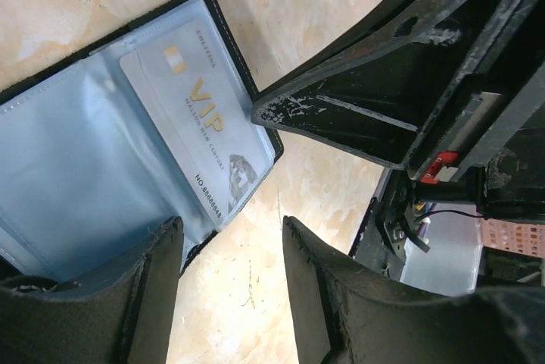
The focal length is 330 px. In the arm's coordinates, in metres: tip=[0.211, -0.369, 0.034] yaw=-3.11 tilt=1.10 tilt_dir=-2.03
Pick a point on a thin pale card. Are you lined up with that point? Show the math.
Thin pale card: pixel (175, 70)
Spot straight below the gripper: (210, 222)
Error right in the image ≈ -0.024 m
Error up in the image ≈ 0.068 m
Image right, in the arm's axes = (cos(yaw), sin(yaw)) = (cos(-3.11), sin(-3.11)) = (-1.000, -0.032)
Image up, in the arm's axes = (-sin(yaw), cos(yaw)) = (0.032, -1.000)
Move = error right · image right + error up · image up = -0.024 · (-1.000, -0.032) + 0.068 · (0.032, -1.000) = (0.026, -0.067) m
Goal = tip + move = (0.211, -0.369) + (0.026, -0.067) = (0.237, -0.436) m
Length of the move = √(0.026² + (-0.067)²) = 0.072 m
Lined up (within 0.02 m)? 0.072 ≥ 0.02, so no
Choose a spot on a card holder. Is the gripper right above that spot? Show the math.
Card holder: pixel (63, 172)
Spot straight below the gripper: (210, 222)
Error right in the image ≈ -0.068 m
Error up in the image ≈ 0.021 m
Image right, in the arm's axes = (cos(yaw), sin(yaw)) = (cos(-3.11), sin(-3.11)) = (-1.000, -0.032)
Image up, in the arm's axes = (-sin(yaw), cos(yaw)) = (0.032, -1.000)
Move = error right · image right + error up · image up = -0.068 · (-1.000, -0.032) + 0.021 · (0.032, -1.000) = (0.069, -0.019) m
Goal = tip + move = (0.211, -0.369) + (0.069, -0.019) = (0.280, -0.388) m
Length of the move = √(0.069² + (-0.019)²) = 0.072 m
Lined up (within 0.02 m)? 0.072 ≥ 0.02, so no
